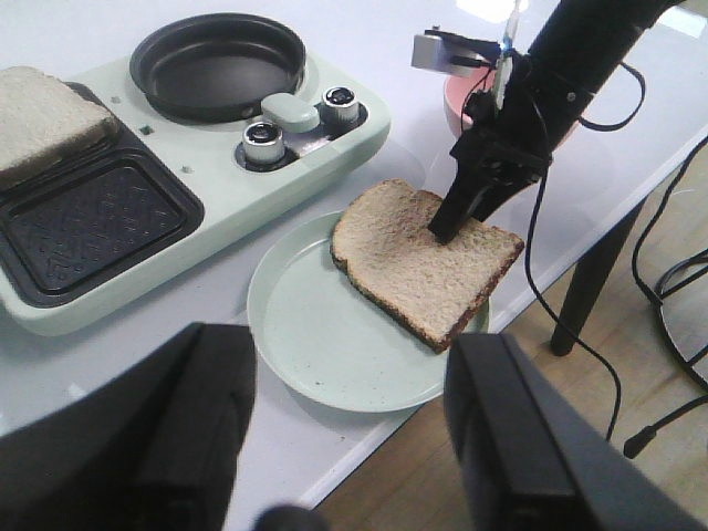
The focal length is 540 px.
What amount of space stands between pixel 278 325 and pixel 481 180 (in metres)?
0.187

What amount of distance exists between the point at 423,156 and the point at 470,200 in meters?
0.174

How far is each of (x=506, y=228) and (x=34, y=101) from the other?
0.405 metres

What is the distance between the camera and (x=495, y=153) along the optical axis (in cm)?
37.7

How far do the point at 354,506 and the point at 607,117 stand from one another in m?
0.839

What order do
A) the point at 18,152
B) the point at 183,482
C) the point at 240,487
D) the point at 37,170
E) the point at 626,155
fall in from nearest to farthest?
the point at 183,482 → the point at 240,487 → the point at 18,152 → the point at 37,170 → the point at 626,155

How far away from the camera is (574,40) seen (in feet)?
1.135

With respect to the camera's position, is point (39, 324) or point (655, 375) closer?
point (39, 324)

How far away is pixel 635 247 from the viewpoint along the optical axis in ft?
4.901

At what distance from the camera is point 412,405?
1.189ft

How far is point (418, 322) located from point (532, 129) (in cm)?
15.9

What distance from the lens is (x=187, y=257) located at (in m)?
0.414

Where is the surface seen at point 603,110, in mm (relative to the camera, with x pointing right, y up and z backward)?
(277, 146, -609)

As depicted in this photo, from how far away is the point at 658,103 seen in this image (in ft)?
2.028

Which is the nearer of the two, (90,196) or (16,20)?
(90,196)

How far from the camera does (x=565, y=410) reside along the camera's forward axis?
8.7cm

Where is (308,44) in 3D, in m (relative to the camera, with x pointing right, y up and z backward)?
(-0.060, 0.252, -0.699)

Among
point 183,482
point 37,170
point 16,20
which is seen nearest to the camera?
point 183,482

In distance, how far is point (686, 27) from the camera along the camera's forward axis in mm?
729

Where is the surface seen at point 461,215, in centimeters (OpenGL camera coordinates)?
(8.0, 1.9, -40.5)

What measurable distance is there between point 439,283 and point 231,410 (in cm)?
33.3

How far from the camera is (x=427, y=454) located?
3.678 feet

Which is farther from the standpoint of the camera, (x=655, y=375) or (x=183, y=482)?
(x=655, y=375)
